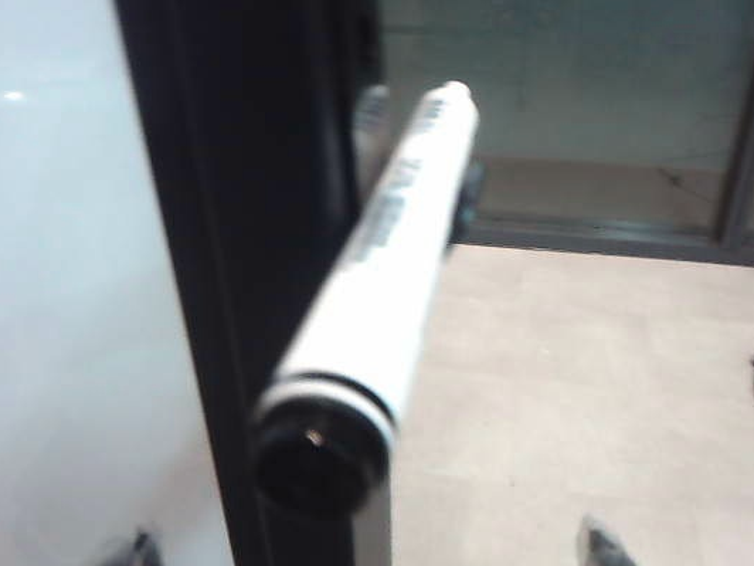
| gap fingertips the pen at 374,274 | 0.041 m |
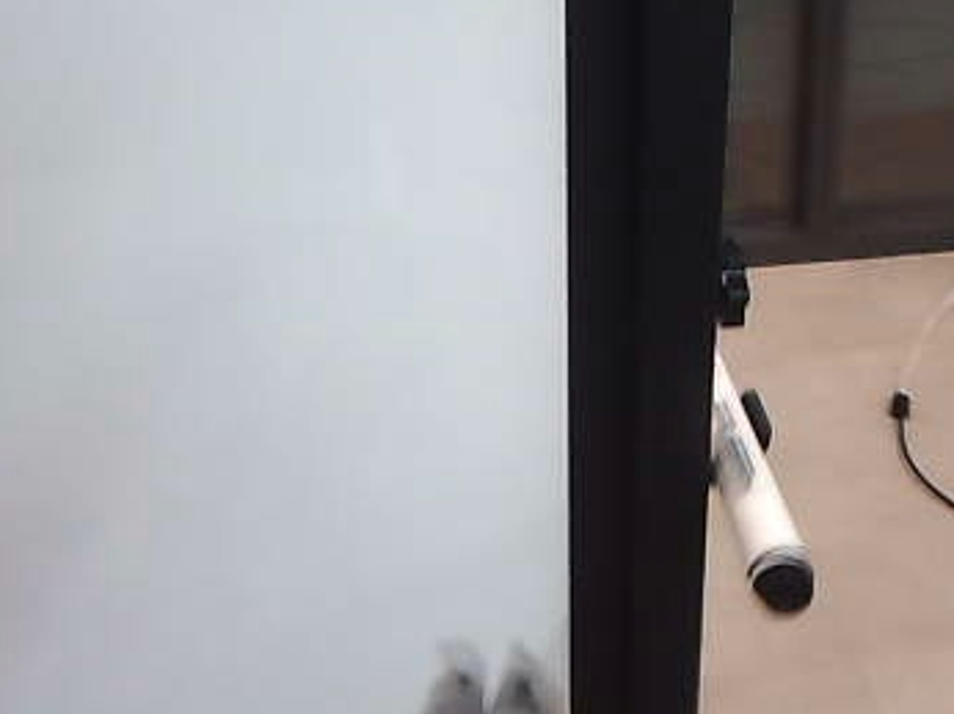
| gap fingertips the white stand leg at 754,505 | 0.235 m |
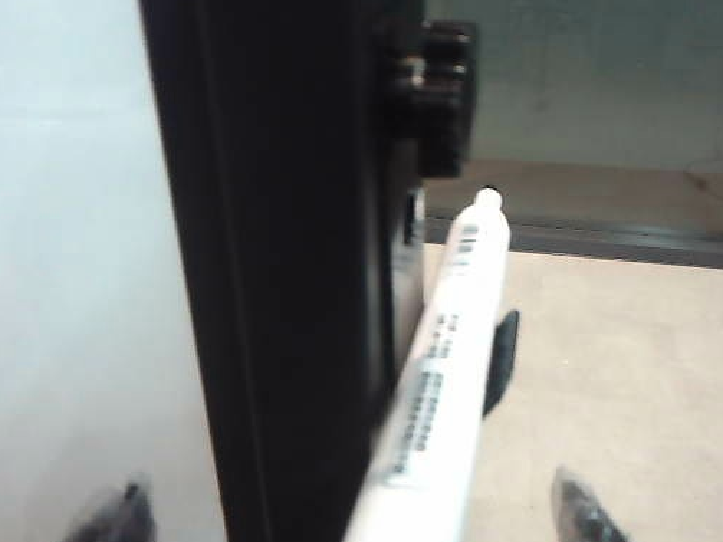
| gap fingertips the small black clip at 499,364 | 0.035 m |
